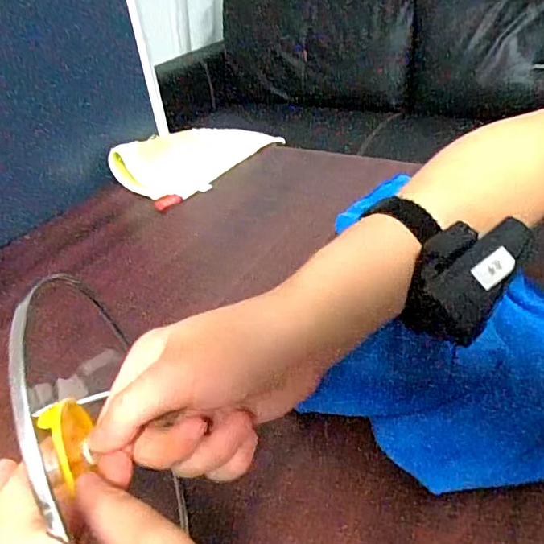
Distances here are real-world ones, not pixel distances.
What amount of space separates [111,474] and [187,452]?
34 millimetres

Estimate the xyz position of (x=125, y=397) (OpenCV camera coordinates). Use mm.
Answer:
(-65, 56, 227)

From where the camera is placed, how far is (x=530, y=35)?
5.278 ft

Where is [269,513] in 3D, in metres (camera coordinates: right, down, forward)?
(-0.002, 0.135, 0.284)

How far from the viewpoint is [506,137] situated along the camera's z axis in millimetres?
319

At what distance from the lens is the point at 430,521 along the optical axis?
0.900 feet

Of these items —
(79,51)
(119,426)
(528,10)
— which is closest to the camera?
(119,426)

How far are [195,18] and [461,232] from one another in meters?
2.332

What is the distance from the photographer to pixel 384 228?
275 millimetres

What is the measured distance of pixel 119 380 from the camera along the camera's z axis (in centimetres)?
23.4

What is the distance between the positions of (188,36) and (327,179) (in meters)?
2.013

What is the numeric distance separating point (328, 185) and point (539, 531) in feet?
1.442

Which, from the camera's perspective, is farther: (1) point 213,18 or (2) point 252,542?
(1) point 213,18

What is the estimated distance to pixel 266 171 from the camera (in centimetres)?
67.2

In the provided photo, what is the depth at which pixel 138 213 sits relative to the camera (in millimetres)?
611

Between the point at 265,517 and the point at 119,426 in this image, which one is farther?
the point at 265,517

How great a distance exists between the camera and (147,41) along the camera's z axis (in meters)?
2.335

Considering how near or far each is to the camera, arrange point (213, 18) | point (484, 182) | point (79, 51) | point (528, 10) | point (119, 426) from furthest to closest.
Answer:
point (213, 18) → point (528, 10) → point (79, 51) → point (484, 182) → point (119, 426)

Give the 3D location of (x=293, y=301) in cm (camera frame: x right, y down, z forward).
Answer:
(1.0, 1.4, 23.6)

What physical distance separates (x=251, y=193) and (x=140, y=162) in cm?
15.7

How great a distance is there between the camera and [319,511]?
28.4cm

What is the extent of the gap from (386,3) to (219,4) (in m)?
0.795

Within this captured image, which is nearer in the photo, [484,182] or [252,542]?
[252,542]
